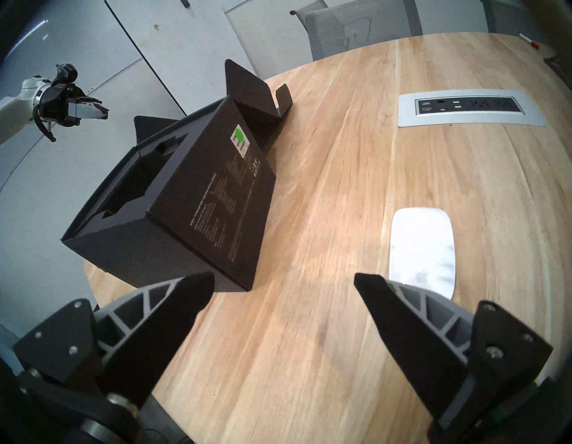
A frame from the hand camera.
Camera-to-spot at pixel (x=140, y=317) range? Along the camera's viewing axis, the spot at pixel (x=140, y=317) is 7.3 cm out.
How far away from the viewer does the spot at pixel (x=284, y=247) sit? By my estimate, the spot at pixel (x=284, y=247) is 28.0 cm from the camera.
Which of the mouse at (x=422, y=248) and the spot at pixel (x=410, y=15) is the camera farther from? Of the mouse at (x=422, y=248) and the spot at pixel (x=410, y=15), the one with the larger depth is the spot at pixel (x=410, y=15).
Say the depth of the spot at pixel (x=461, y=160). From the viewpoint of this photo, the spot at pixel (x=461, y=160) is 24.9 cm away.
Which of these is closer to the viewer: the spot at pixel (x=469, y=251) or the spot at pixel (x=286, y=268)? Weighing the spot at pixel (x=469, y=251) against the spot at pixel (x=286, y=268) for camera distance, the nearer is the spot at pixel (x=469, y=251).
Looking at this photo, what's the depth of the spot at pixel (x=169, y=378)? The spot at pixel (x=169, y=378) is at a depth of 22.3 cm.
